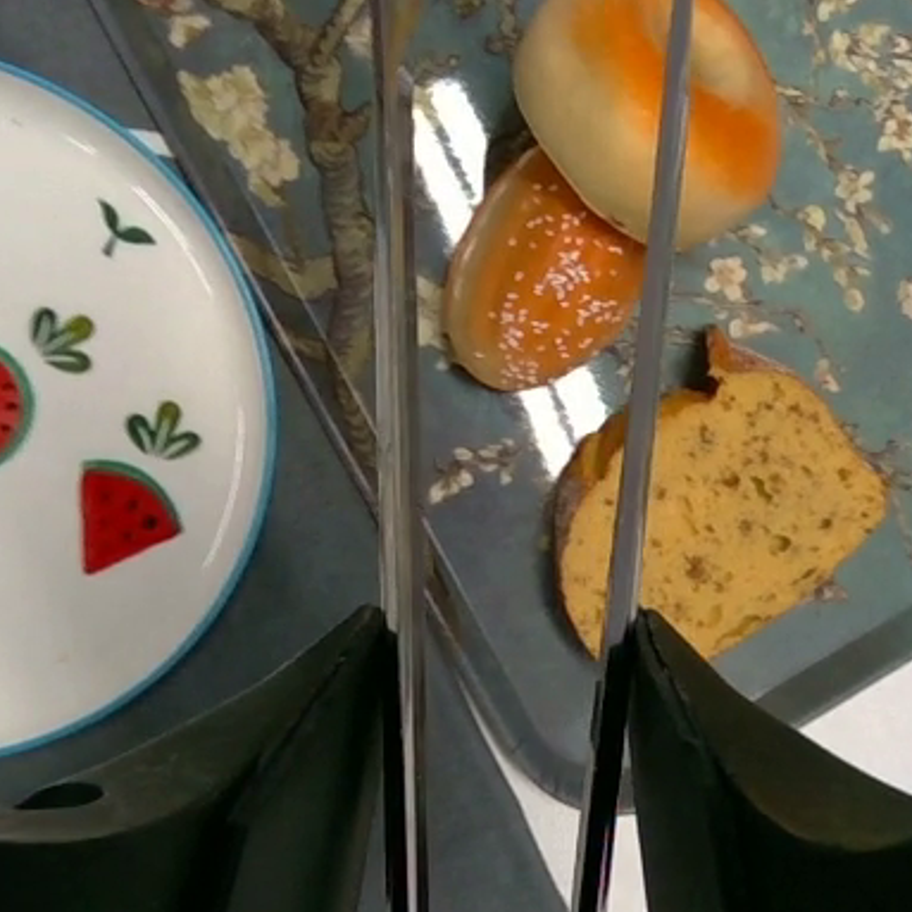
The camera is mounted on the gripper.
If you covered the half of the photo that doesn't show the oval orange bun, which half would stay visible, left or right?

Right.

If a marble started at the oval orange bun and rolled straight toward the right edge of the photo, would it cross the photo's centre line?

No.

